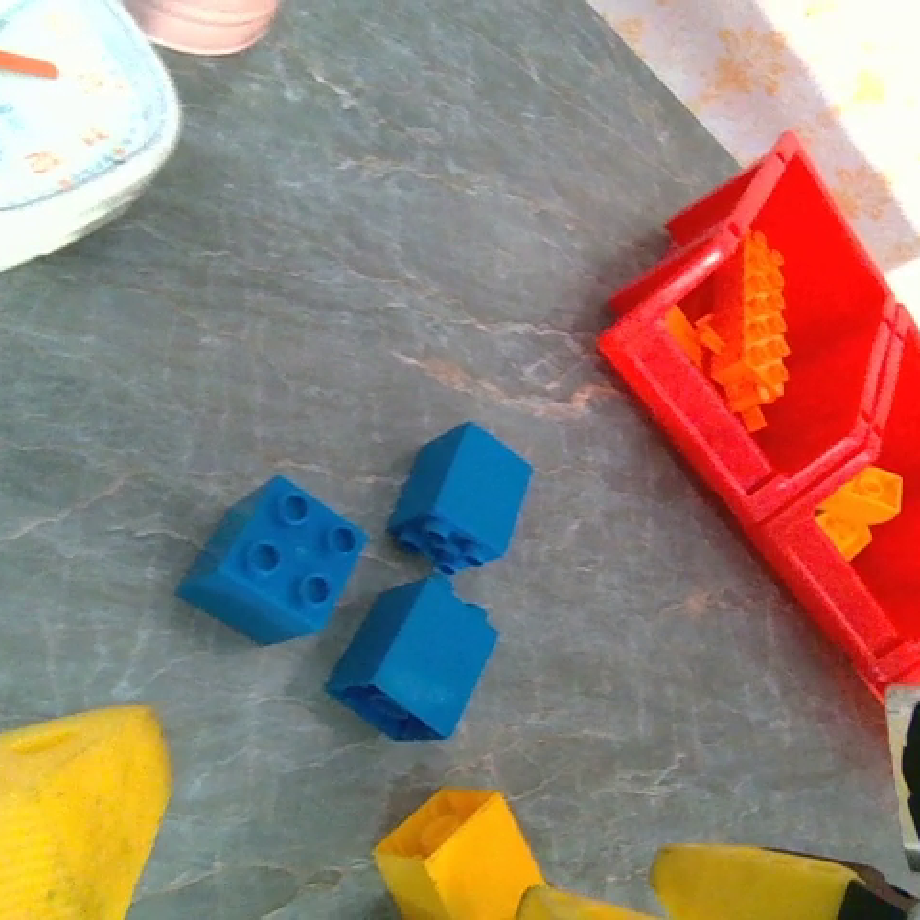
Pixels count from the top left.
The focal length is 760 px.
How far off are the gripper fingertips from the pink cup? Use a full sentence.
Answer:
The pink cup sits 11.0 inches from the gripper's fingertips.
Which way in the onboard image, up or down, gets the tool pointing at the white dial timer? Use a full sentence.
Answer:
To be aimed dead at the white dial timer, I should move in my camera view up.
In which lateral direction, left or right, does the small yellow block at (457,861) sit relative to the gripper? Use a full sentence.
Answer:
Relative to my fingers, the small yellow block at (457,861) is on my left.
For the white dial timer, what's the left/right correction for the gripper? Use a full sentence.
Answer:
The horizontal offset in the image from the tool tip to the white dial timer is 5.2 inches to the left.
on the wrist cam picture how far up or down is the small yellow block at (457,861) from where the fingers aim
Use a full sentence.
Answer:
To bring the jaws onto the small yellow block at (457,861) vertically in the wrist view, the gripper should travel 4.9 inches down.
Distance from the jaw tips to the small yellow block at (457,861) along the approach axis? Use a full sentence.
Answer:
The fingertips would draw level with the small yellow block at (457,861) after a forward move of 2.9 inches.
In this picture, the blue brick at (273,570) is left of the gripper or right? Use a full sentence.
Answer:
The blue brick at (273,570) is positioned to the gripper's left.
